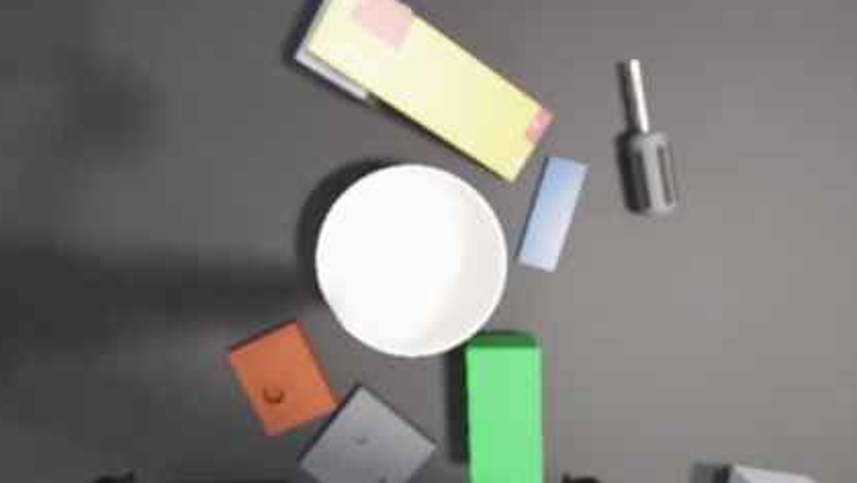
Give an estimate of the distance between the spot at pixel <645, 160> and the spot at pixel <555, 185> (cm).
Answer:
5.2 cm
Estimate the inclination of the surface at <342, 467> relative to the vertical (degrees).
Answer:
90°
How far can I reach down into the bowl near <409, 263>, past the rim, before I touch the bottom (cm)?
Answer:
5.2 cm
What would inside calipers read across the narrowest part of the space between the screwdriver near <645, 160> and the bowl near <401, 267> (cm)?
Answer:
8.8 cm
